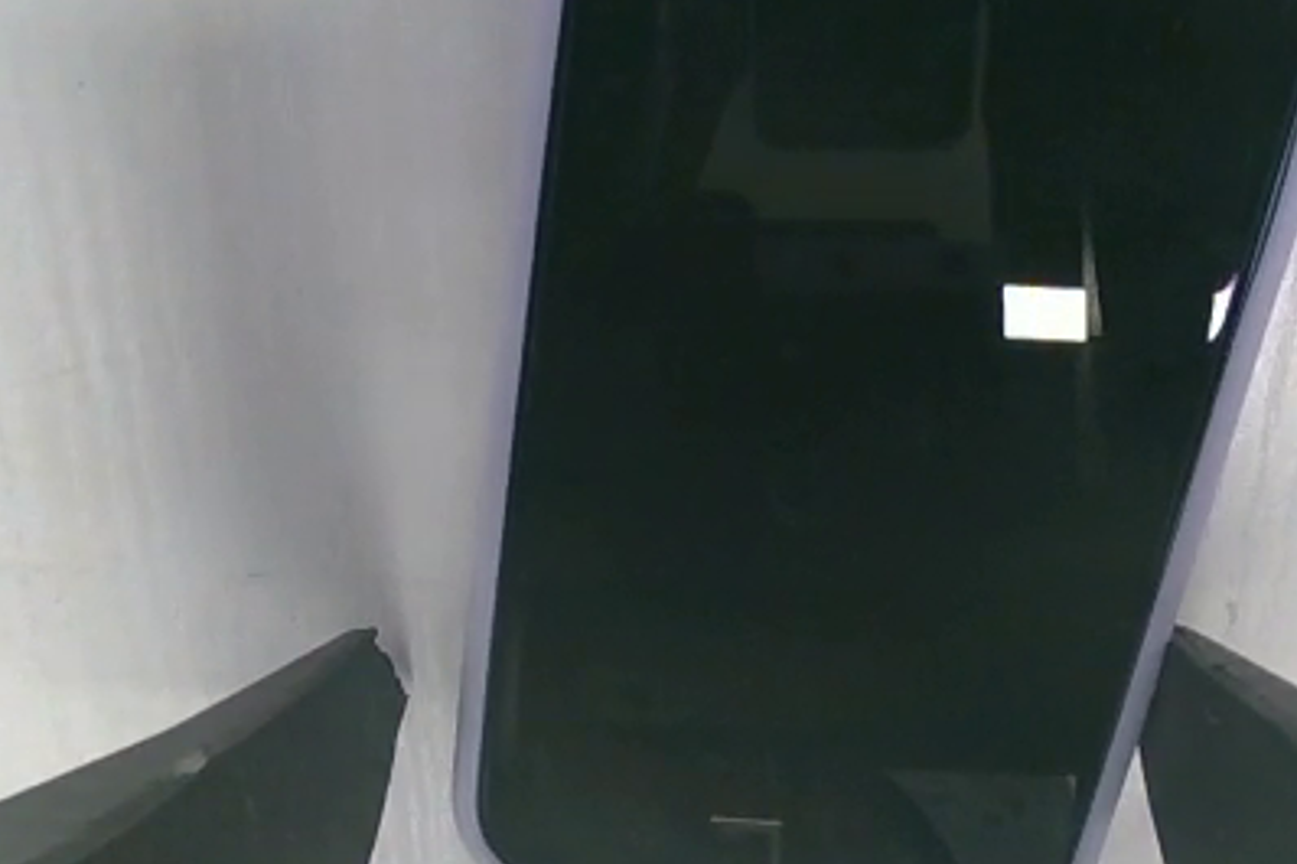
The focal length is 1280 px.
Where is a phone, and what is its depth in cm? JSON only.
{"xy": [953, 14], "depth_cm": 11.9}
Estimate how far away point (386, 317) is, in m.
0.14
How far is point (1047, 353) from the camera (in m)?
0.13
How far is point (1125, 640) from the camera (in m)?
0.14
